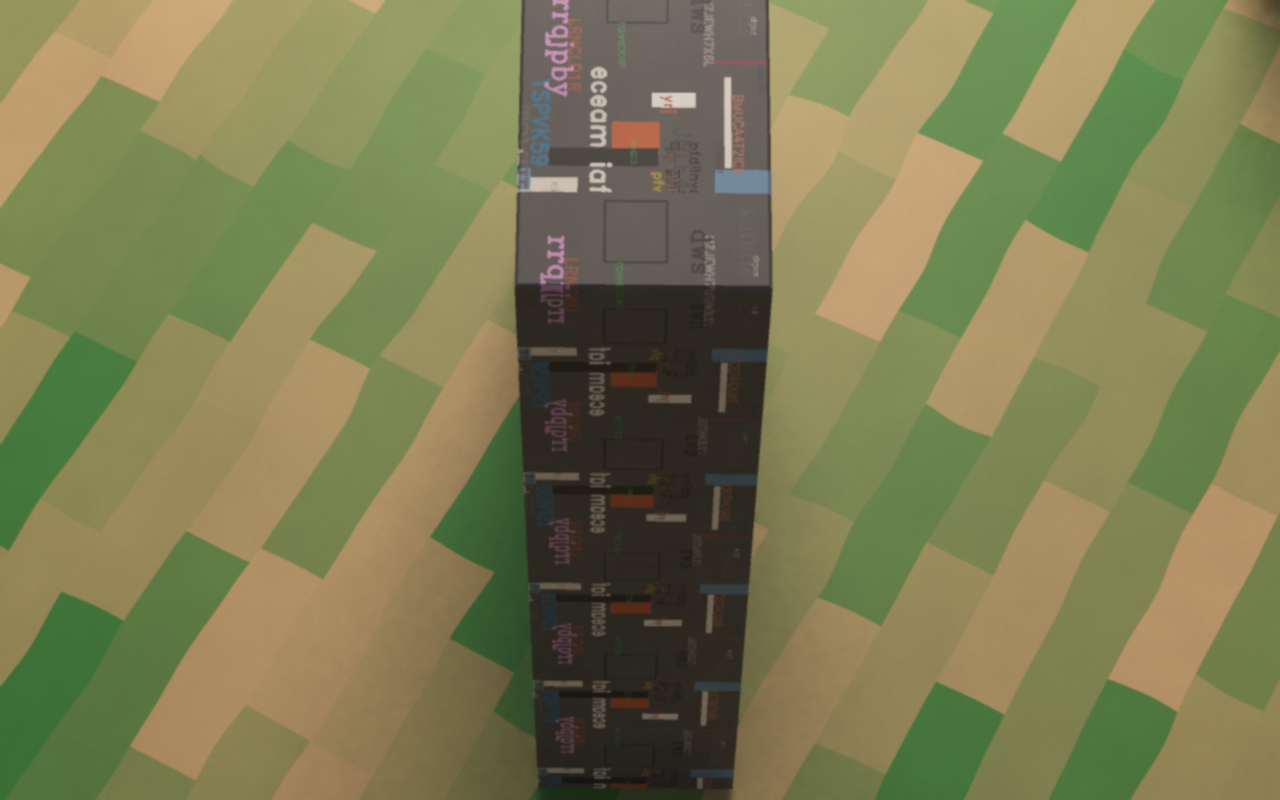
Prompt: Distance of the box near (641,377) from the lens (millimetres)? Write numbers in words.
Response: eight hundred thirteen millimetres

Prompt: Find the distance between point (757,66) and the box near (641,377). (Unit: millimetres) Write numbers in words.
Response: seventy-four millimetres

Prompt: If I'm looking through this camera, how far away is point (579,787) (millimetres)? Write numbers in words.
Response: one thousand thirty-two millimetres

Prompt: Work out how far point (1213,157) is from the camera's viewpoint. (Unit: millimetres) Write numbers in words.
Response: one thousand one hundred thirty-three millimetres

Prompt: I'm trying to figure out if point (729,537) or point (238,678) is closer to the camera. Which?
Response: point (729,537)

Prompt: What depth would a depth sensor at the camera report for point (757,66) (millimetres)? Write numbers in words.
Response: eight hundred four millimetres

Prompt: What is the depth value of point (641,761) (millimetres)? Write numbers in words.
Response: one thousand fifteen millimetres

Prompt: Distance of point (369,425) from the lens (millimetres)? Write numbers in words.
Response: one thousand eighty-seven millimetres

